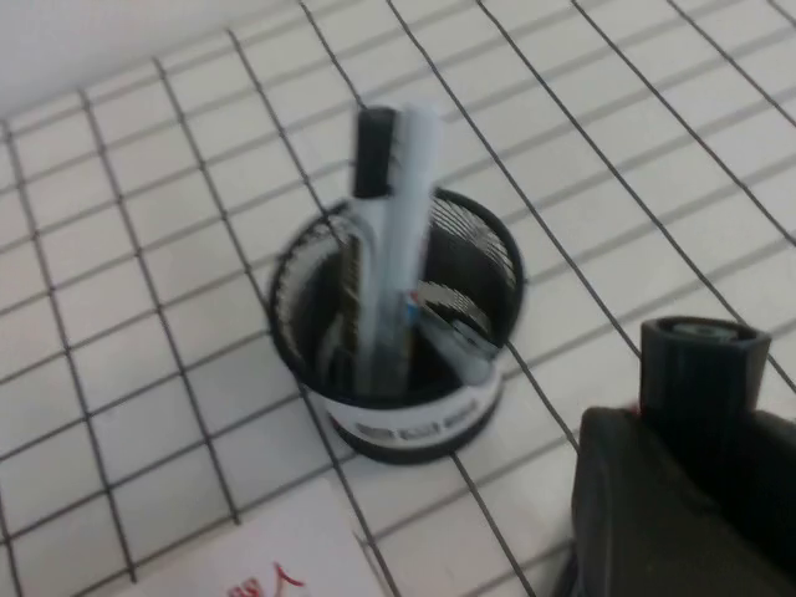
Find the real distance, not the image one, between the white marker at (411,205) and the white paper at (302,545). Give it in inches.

6.1 inches

